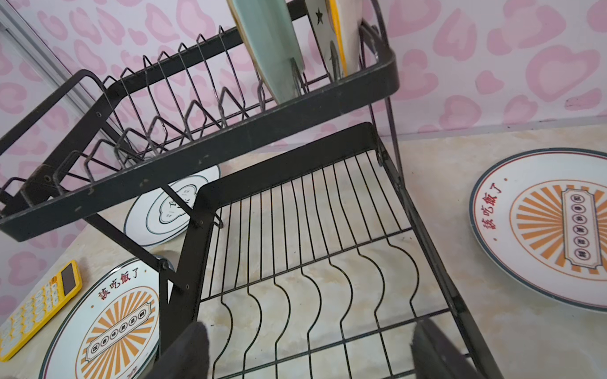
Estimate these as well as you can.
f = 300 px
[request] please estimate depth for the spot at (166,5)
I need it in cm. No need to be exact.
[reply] That's 47 cm.
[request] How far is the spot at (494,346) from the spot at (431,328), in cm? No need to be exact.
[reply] I get 24 cm.
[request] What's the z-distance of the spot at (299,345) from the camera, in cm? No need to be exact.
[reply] Around 31 cm.
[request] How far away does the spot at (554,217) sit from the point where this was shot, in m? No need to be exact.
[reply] 0.31 m, roughly.
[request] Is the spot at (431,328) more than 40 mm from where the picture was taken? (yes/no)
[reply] Yes.
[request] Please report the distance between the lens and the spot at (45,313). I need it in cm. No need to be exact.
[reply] Estimated at 50 cm.
